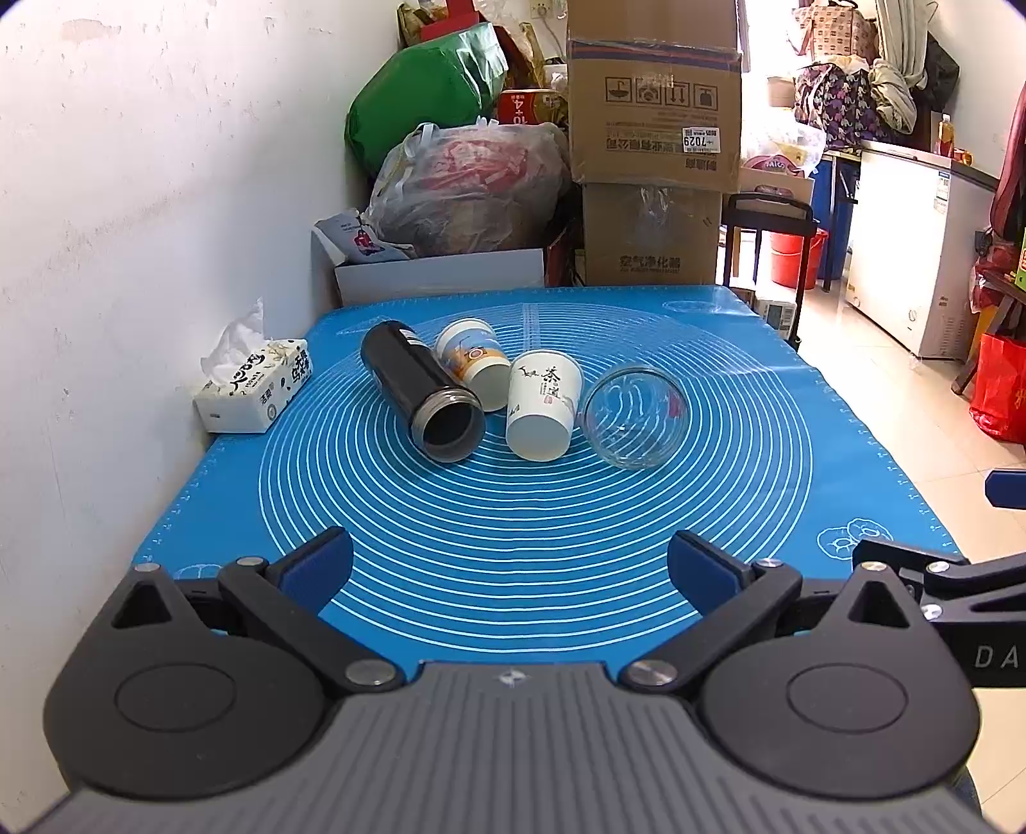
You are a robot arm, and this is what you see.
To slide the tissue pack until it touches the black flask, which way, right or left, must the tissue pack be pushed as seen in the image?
Right.
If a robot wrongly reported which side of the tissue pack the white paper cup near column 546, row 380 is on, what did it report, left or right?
Left.
